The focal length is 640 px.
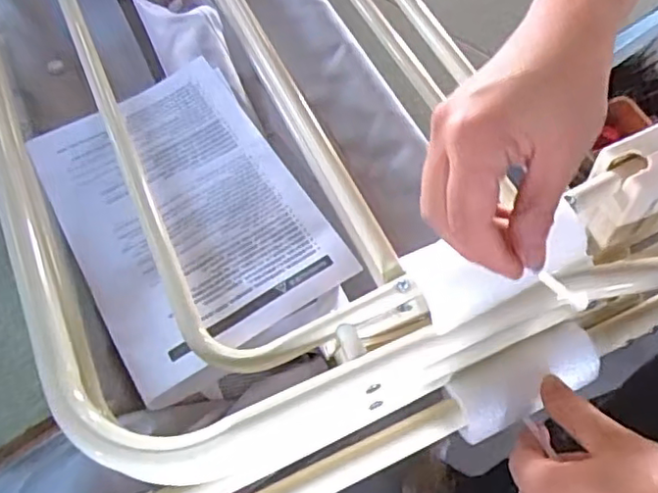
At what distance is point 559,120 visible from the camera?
0.904ft

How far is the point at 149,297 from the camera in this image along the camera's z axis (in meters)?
0.390

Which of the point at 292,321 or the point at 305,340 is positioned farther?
the point at 292,321

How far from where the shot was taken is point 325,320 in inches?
13.59

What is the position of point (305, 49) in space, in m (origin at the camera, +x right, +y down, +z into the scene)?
(-0.019, -0.163, 0.527)

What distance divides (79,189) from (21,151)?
4.9 centimetres

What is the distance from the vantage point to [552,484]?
32.2 cm

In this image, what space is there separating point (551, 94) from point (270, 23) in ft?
1.150

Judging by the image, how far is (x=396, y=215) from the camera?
0.452 metres

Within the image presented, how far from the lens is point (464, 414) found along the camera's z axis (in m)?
0.375

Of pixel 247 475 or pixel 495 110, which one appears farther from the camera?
pixel 247 475

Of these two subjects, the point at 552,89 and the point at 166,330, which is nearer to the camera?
the point at 552,89

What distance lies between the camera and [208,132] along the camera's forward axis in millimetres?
446

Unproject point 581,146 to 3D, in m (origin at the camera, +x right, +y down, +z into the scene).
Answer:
(0.111, -0.044, 0.280)

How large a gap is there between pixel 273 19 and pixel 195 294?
28.8cm

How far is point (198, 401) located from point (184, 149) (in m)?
0.172

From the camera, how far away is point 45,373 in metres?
0.343

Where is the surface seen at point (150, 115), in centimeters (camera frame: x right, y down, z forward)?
(-12.7, -9.4, 45.5)

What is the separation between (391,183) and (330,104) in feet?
0.296

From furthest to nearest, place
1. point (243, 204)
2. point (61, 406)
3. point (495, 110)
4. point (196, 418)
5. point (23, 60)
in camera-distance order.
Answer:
1. point (23, 60)
2. point (243, 204)
3. point (196, 418)
4. point (61, 406)
5. point (495, 110)

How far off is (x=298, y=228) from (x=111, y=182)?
0.132m

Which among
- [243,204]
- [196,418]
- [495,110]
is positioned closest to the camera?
[495,110]

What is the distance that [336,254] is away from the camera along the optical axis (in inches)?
15.59
